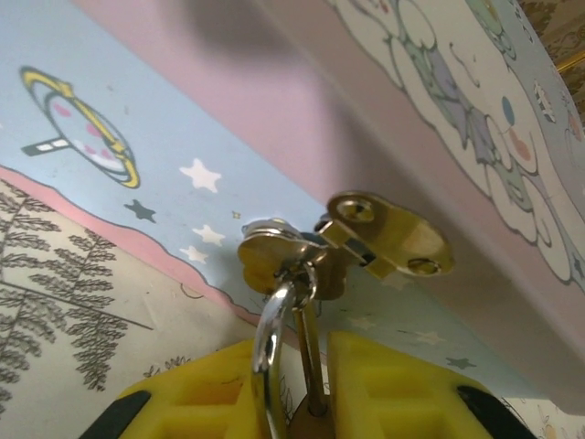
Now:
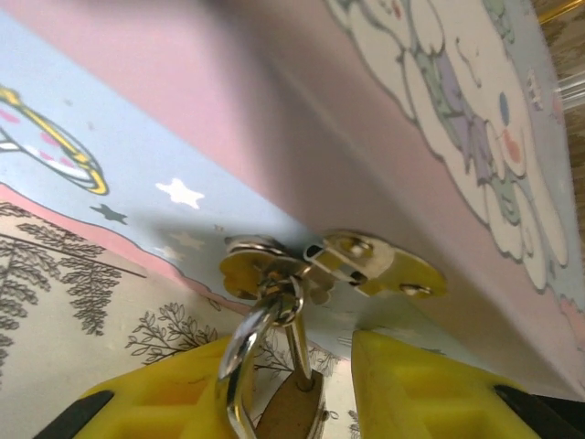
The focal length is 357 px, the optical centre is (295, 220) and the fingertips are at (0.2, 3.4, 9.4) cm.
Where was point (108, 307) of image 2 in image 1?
[112, 361]
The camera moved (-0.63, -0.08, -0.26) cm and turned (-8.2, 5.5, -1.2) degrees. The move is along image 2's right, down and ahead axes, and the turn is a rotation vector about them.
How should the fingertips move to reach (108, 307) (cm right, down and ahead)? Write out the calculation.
In image 1: (112, 361)
Lens distortion: small
With the camera's turn undone = (112, 361) rotated by (8.2, -5.5, 1.2) degrees = (73, 307)
Parallax in x = 73 − 108 = -35 px
Pixels from centre = 73 − 295 = -222 px
Depth = (focal length × move right − pixels from centre × move ahead) ÷ parallax = (357 × (-0.63) − (-222) × (-0.26)) ÷ (-35) = (-224.91 − 57.72) ÷ (-35) = -282.63 ÷ (-35) = 8.1 cm
Right of the camera = (x − centre x) × depth ÷ focal length = (108 − 295) × 8.1 ÷ 357 = -4.2 cm
Down from the camera = (y − centre y) × depth ÷ focal length = (307 − 220) × 8.1 ÷ 357 = 2.0 cm
From the fingertips = (right, down, depth) − fingertips = (-4.2, 2.0, 8.1) − (0.2, 3.4, 9.4) = (-4.4, -1.4, -1.3) cm
If I closed now, would that point be between the fingertips? no
